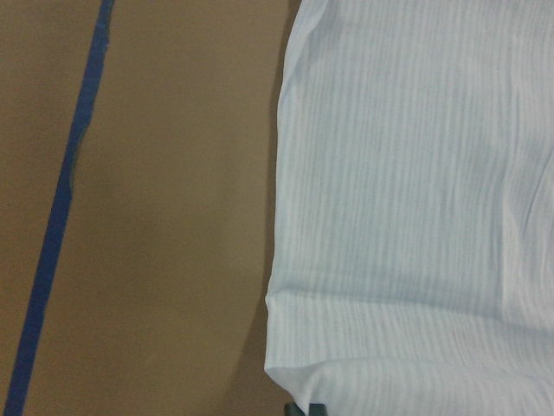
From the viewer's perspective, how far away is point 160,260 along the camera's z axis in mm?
235

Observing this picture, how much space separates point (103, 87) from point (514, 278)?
11.13 inches

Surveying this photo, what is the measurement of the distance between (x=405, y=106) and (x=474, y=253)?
0.343 ft

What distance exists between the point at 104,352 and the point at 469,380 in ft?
0.671

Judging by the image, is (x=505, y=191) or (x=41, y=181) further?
(x=505, y=191)

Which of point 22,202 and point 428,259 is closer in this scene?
point 22,202

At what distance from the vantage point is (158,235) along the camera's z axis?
9.30 inches

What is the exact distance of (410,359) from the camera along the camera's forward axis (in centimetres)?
24.4

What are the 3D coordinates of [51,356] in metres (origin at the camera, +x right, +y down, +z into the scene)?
(-0.126, 0.082, 0.225)

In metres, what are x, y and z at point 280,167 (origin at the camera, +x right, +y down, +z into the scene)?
(0.002, -0.026, 0.247)

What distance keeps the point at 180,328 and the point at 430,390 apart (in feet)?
0.460

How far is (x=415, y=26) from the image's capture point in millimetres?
264

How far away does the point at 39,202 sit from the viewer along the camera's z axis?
230mm

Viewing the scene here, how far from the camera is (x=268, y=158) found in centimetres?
24.7

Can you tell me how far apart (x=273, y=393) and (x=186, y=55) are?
209 mm

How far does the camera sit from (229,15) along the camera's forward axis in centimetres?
25.1

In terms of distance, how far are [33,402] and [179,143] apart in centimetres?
16.7

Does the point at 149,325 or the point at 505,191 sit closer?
the point at 149,325

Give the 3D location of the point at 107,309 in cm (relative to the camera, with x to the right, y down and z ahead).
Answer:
(-9.7, 5.7, 23.0)

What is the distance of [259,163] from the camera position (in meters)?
0.246

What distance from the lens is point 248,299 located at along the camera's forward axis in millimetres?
240
